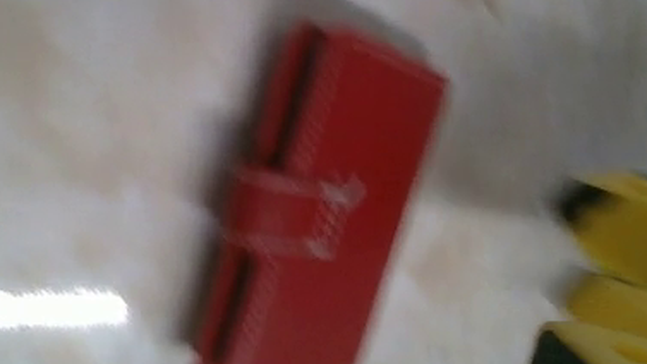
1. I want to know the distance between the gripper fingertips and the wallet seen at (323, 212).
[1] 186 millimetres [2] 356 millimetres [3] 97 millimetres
3
